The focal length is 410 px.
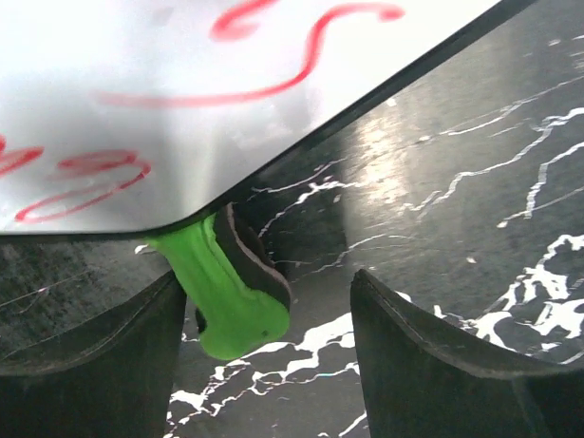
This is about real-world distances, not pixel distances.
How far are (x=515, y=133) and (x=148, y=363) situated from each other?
138 millimetres

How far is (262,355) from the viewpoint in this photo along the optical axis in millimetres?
179

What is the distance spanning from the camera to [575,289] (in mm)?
172

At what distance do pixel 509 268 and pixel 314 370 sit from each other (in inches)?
3.60

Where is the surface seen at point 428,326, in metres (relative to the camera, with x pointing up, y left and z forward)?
(-0.024, -0.031, 0.094)

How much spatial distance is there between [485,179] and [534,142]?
0.020m

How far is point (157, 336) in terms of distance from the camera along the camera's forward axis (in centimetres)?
10.8

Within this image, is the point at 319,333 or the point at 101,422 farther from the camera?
the point at 319,333

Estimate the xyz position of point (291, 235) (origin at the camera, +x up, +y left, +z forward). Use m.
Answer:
(-0.006, 0.001, 0.157)

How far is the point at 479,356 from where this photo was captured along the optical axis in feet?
0.245

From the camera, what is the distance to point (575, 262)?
0.167 m

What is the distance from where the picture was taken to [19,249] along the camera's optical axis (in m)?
0.153

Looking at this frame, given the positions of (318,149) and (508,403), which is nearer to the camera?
(508,403)

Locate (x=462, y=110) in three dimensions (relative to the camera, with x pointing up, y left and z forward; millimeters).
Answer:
(37, -58, 142)

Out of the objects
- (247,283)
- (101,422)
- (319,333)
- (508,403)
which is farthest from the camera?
(319,333)

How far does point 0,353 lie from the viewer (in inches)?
6.78

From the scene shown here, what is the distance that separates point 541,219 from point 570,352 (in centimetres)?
7.1

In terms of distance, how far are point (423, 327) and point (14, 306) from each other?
0.160 m

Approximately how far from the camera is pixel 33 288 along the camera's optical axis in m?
0.160

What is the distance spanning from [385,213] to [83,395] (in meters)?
0.117

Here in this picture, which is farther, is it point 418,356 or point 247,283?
point 247,283

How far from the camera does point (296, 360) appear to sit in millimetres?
180

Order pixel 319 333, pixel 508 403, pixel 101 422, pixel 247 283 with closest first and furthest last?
pixel 508 403 → pixel 101 422 → pixel 247 283 → pixel 319 333
